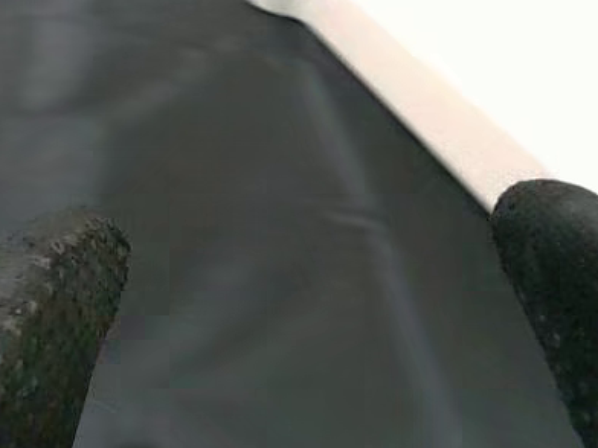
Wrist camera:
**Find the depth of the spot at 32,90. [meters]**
0.30m

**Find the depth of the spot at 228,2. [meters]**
0.39m

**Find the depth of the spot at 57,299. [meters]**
0.07m

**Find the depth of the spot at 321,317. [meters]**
0.24m

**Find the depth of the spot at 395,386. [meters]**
0.22m

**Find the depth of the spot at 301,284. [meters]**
0.25m

